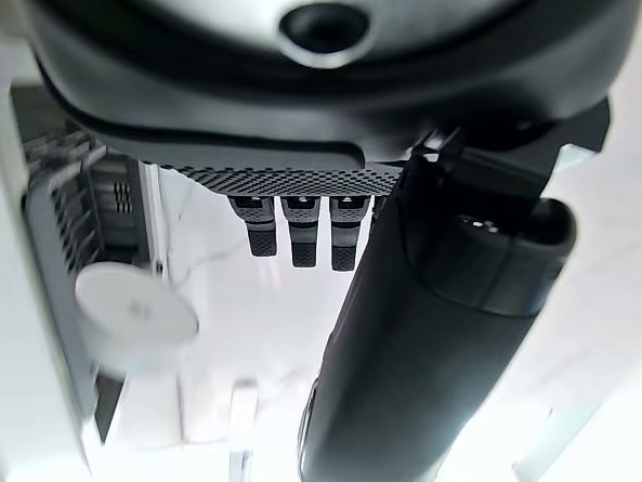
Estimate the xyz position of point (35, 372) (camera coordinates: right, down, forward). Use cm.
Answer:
(-17.2, 7.9, 19.7)

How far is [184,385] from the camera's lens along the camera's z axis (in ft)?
3.005

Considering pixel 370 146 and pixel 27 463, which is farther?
pixel 27 463

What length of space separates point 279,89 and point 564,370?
4.741 ft

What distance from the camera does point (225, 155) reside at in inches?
2.83

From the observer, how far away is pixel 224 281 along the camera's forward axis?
81.8 cm

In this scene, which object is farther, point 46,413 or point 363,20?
point 46,413

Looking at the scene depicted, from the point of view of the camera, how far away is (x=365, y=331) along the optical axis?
0.067 meters

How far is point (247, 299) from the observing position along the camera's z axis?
849 millimetres

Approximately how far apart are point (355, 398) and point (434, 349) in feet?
0.069

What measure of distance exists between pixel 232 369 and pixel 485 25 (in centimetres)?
101.0

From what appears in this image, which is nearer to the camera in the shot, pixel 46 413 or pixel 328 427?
pixel 328 427

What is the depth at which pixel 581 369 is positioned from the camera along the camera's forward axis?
1.109m

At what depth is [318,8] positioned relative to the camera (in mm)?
49

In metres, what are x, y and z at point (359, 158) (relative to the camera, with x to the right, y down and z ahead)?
(0.008, -0.017, 0.068)

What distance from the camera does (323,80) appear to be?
0.055 metres

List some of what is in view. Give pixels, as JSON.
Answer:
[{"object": "plate", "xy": [135, 310]}]

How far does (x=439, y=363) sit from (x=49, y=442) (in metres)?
0.286
